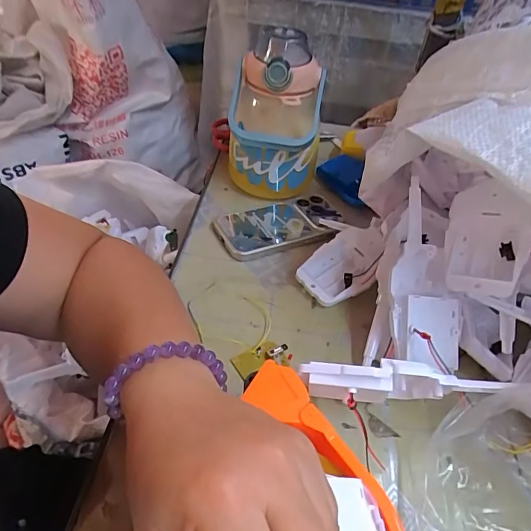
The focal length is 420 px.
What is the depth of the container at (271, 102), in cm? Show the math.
Opposite edges: (283, 25), (265, 198)
True size ~ 20.4 cm
Size in pixels = sqrt((283 - 265)**2 + (198 - 25)**2) = 174 px
Depth = focal length * true size / size in pixels = 420 * 20.4 / 174 = 49.2 cm
